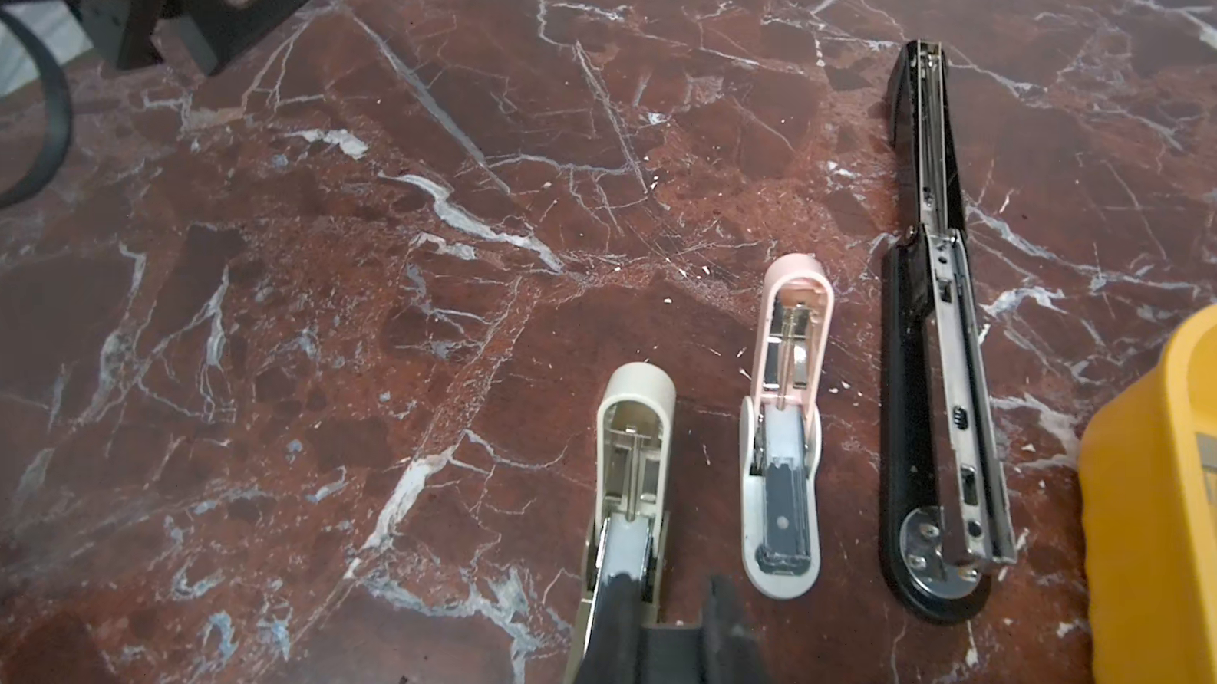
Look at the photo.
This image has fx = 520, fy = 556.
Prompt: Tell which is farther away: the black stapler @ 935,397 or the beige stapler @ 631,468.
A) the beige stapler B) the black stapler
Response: B

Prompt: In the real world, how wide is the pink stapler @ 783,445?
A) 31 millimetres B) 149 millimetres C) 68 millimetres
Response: A

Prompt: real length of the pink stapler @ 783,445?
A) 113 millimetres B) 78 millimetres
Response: A

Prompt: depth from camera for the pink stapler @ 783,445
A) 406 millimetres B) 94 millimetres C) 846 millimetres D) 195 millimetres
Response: D

